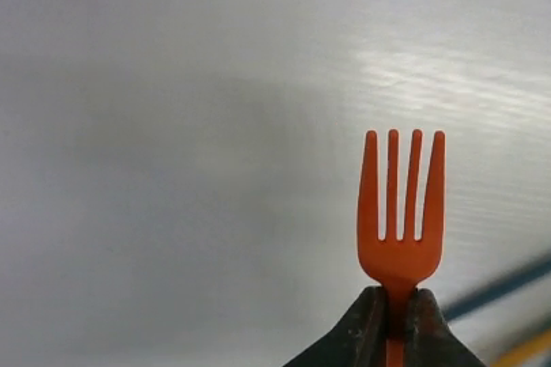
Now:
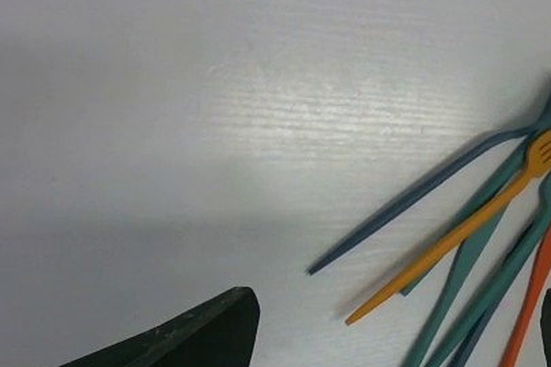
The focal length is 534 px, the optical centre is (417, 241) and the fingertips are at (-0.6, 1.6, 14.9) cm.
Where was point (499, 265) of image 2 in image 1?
out of view
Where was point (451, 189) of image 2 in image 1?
out of view
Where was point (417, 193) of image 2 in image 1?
[522, 278]
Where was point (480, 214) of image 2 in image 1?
out of view
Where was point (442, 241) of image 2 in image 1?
[536, 339]
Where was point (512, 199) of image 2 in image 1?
out of view
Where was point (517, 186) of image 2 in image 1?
out of view
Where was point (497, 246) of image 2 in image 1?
out of view
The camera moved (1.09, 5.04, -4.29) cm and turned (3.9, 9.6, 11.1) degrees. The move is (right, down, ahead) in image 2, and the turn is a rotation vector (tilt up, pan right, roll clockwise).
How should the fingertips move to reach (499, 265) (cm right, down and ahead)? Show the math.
Match in image 1: out of view, so can't triangulate
Depth ≈ 30.9 cm
Right of the camera = (x − centre x) × depth / focal length = (499 − 417) × 30.9 / 534 = 4.7 cm
Down from the camera = (y − centre y) × depth / focal length = (265 − 241) × 30.9 / 534 = 1.4 cm
Offset = (right, down, depth) − fingertips = (4.7, 1.4, 30.9) − (-0.6, 1.6, 14.9) = (5.3, -0.2, 16.0) cm
Would the fingertips close on that exact spot? no
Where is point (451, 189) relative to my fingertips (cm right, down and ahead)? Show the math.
Match in image 1: out of view, so can't triangulate
Depth ≈ 28.5 cm
Right of the camera = (x − centre x) × depth / focal length = (451 − 417) × 28.5 / 534 = 1.8 cm
Down from the camera = (y − centre y) × depth / focal length = (189 − 241) × 28.5 / 534 = -2.8 cm
Offset = (right, down, depth) − fingertips = (1.8, -2.8, 28.5) − (-0.6, 1.6, 14.9) = (2.4, -4.4, 13.6) cm
Would the fingertips close on that exact spot? no
